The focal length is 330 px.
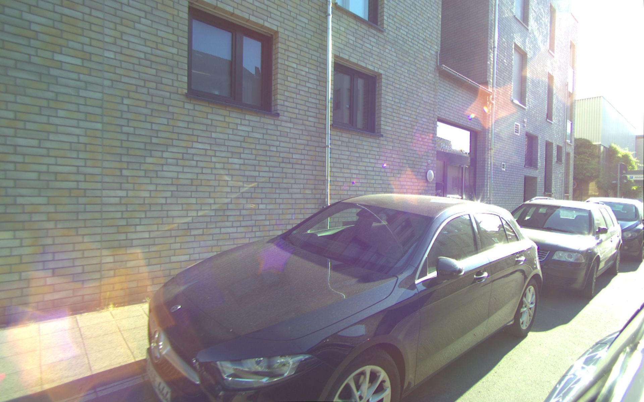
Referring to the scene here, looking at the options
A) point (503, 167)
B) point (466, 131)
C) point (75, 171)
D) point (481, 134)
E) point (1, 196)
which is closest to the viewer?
point (1, 196)

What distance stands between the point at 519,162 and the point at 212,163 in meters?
11.6

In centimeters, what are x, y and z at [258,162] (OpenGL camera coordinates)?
(-89, 51, -504)

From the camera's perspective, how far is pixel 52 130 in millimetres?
3445

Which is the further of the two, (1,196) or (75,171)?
(75,171)

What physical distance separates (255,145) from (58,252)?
2670 mm

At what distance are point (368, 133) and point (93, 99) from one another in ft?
15.1

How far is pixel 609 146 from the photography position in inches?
1032

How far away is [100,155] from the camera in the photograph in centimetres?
373

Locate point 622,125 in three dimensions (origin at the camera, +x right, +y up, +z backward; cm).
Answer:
(2667, 602, -2912)

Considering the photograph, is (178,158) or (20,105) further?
(178,158)

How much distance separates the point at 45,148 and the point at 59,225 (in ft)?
2.53

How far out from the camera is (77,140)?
140 inches

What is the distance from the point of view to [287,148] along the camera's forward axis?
5.38m

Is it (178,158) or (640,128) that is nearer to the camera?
(178,158)

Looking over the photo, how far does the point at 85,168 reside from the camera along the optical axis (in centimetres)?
364

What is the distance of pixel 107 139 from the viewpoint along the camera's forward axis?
12.3 ft

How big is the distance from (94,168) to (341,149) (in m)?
3.87

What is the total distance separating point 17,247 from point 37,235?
186mm

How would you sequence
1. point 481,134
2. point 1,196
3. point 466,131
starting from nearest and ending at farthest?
1. point 1,196
2. point 481,134
3. point 466,131

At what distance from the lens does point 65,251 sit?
3528 millimetres

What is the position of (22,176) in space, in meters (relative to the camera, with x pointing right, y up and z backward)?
(-2.93, 0.20, -3.30)

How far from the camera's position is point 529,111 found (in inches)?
500
